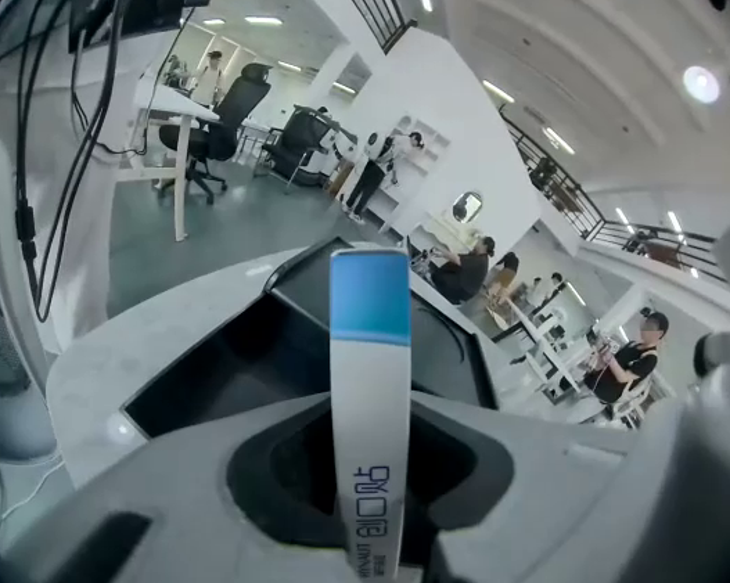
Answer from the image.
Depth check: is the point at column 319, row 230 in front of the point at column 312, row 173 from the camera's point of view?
Yes
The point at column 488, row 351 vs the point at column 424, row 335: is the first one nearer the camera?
No
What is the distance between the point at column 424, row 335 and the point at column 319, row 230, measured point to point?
Approx. 216 centimeters
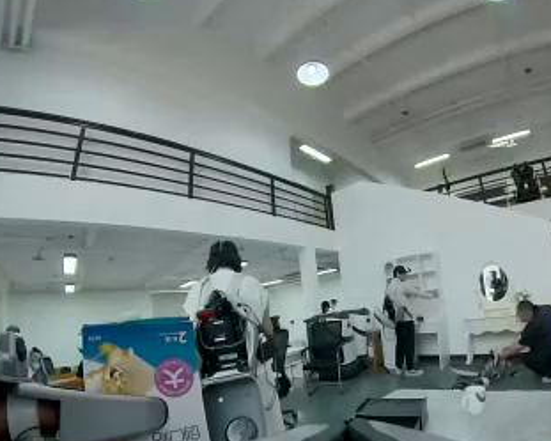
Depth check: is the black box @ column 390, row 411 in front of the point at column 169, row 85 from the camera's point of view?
Yes
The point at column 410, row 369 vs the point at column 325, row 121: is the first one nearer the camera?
Yes
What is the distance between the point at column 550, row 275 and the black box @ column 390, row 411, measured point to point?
Approx. 399 centimeters
